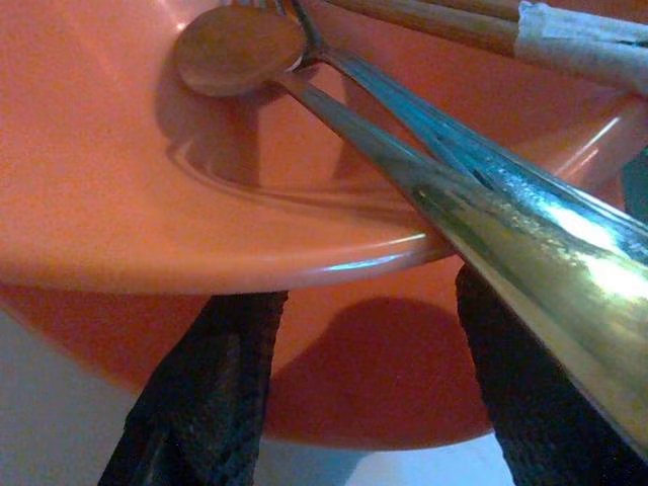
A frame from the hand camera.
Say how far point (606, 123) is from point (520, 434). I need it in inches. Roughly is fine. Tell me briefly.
About 2 inches.
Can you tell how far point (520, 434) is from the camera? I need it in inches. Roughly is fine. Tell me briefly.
Depth: 3 inches.
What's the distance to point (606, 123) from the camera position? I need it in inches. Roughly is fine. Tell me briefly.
I'd say 3 inches.
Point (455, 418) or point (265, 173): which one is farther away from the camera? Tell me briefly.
Point (265, 173) lies farther out.
